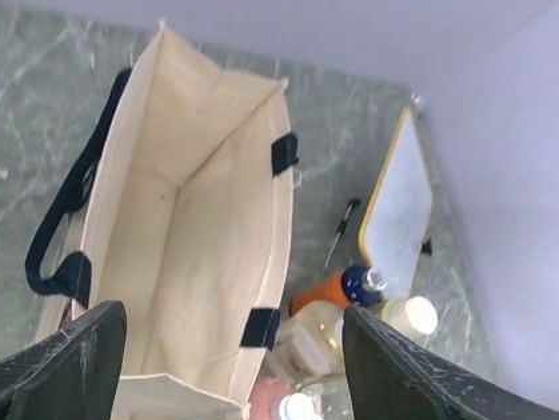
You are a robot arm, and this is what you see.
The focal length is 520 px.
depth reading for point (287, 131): 52.2 centimeters
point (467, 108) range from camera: 107.0 centimeters
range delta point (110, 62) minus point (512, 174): -21.4 centimeters
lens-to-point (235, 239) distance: 52.9 centimeters
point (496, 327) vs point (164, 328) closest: Point (164, 328)
